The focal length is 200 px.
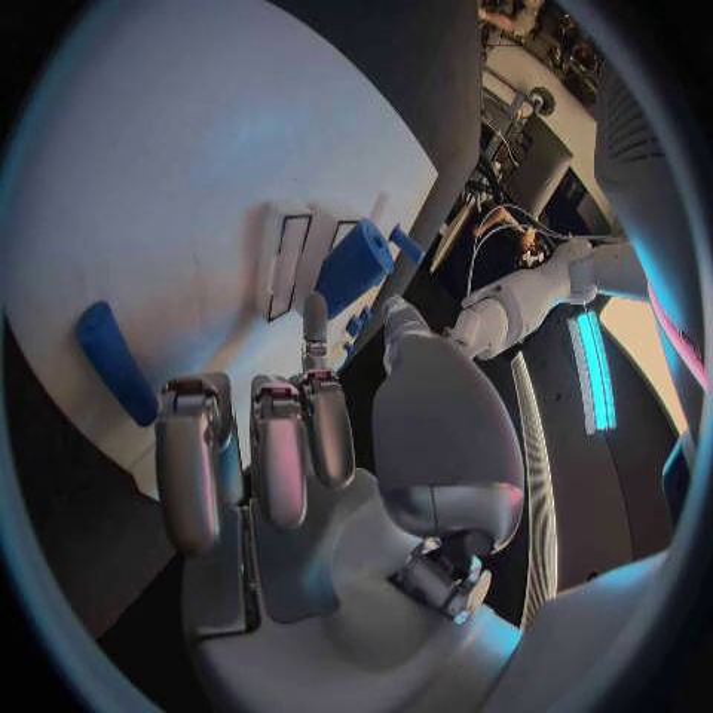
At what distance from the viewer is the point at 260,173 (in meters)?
0.067

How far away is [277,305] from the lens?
0.117 metres

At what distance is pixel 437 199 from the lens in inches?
13.14

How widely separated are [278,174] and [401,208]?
0.181 m

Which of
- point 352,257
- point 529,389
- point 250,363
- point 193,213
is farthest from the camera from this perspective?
point 529,389

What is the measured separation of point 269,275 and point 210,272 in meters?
0.032

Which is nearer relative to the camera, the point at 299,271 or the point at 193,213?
the point at 193,213

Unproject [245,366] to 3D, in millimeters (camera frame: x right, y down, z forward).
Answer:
(-81, 7, 140)

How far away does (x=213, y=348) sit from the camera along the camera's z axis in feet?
0.330

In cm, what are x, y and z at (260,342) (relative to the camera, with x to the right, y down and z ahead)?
(-6.8, -0.8, 14.1)

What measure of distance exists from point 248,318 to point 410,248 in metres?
0.184

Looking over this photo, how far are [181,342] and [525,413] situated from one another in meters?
2.927

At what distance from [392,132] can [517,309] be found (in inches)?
14.62

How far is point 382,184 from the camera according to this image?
0.490ft

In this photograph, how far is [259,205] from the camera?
3.03 inches

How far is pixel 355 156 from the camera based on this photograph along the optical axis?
105mm

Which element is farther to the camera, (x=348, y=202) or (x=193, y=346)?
(x=348, y=202)

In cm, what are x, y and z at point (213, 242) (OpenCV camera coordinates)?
(-5.9, -3.9, 6.8)

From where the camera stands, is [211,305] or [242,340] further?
[242,340]

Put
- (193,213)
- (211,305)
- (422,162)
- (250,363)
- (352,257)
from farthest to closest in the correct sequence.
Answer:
1. (422,162)
2. (250,363)
3. (352,257)
4. (211,305)
5. (193,213)

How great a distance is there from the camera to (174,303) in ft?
0.215

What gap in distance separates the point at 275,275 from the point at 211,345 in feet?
0.163

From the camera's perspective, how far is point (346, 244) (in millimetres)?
111
